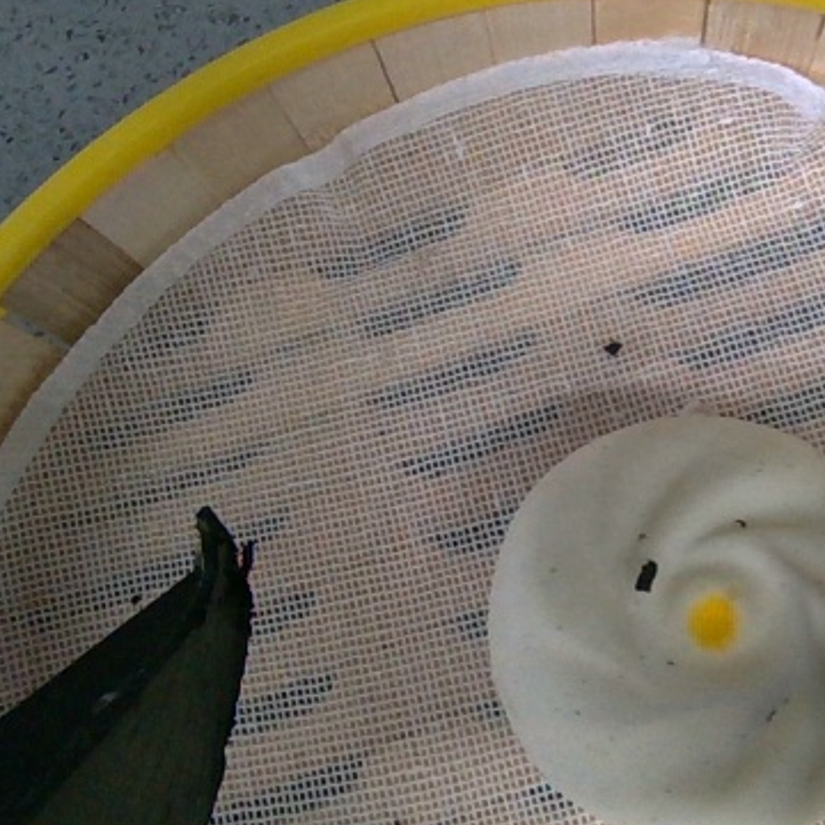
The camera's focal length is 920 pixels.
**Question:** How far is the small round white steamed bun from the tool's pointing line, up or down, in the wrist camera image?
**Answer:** 0.005 metres down.

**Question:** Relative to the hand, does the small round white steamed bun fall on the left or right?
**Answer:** Right.

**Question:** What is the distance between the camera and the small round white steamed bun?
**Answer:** 0.107 metres.

